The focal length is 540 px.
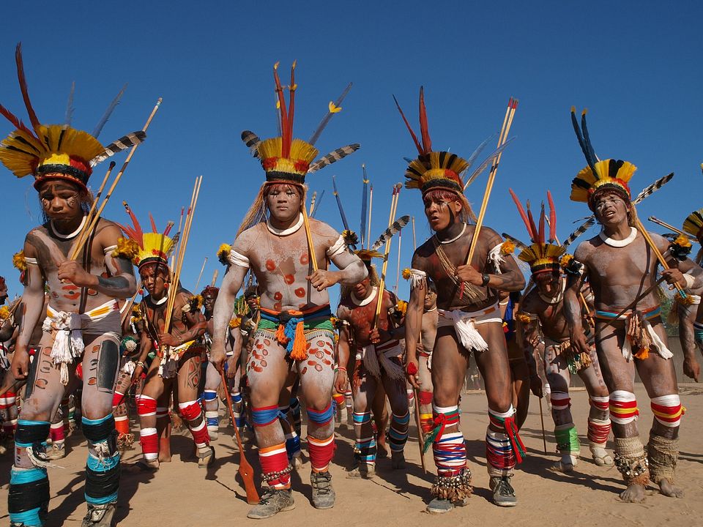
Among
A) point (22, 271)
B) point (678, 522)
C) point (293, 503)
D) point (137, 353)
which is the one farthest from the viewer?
point (137, 353)

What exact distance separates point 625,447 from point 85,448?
23.3 feet

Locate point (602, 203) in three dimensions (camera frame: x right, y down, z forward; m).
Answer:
(2.19, -0.52, 4.74)

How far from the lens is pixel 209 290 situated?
33.0ft

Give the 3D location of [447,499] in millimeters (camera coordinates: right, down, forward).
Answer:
(713, 1761, 4051)

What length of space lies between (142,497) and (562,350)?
4.60 meters

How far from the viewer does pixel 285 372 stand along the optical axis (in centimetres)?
439

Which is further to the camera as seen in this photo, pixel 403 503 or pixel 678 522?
pixel 403 503

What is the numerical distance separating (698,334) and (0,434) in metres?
9.05

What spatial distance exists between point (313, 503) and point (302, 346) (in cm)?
123

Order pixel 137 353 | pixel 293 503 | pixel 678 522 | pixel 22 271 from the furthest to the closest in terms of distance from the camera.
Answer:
pixel 137 353 → pixel 22 271 → pixel 293 503 → pixel 678 522

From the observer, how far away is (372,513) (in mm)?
4086

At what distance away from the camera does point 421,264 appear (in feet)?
15.3

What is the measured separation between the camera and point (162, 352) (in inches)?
248

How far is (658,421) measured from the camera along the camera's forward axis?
443cm

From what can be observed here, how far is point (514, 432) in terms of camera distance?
420 centimetres

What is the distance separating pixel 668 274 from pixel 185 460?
5.59m

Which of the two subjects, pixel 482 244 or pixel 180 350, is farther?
pixel 180 350

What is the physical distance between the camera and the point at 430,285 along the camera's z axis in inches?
199

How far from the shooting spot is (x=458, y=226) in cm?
463

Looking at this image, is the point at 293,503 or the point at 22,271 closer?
the point at 293,503

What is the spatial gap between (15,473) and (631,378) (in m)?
4.65

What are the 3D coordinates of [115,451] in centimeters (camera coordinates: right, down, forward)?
(-168, 134, 386)
